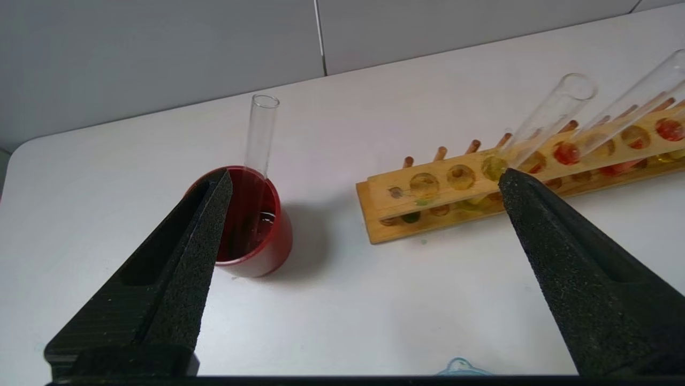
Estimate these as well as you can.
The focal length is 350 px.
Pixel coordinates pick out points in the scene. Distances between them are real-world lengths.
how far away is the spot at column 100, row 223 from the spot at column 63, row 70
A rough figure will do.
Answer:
About 16 centimeters
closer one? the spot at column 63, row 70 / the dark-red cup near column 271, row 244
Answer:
The dark-red cup near column 271, row 244
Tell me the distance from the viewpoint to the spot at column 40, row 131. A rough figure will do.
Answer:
About 41 centimeters
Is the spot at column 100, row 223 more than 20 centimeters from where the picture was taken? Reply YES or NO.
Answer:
YES
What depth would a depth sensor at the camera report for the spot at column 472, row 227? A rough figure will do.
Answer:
About 35 centimeters
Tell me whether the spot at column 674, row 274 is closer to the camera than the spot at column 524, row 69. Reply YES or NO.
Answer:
YES
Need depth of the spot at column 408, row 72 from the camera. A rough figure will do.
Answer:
About 43 centimeters
